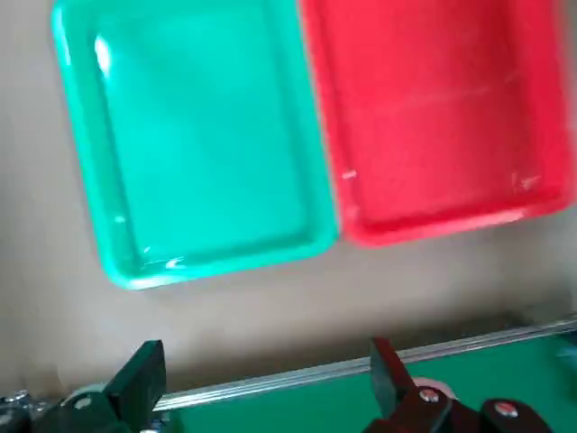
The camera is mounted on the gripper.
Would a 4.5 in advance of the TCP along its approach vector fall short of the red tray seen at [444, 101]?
yes
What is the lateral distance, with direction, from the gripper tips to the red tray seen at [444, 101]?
right by 7.3 in
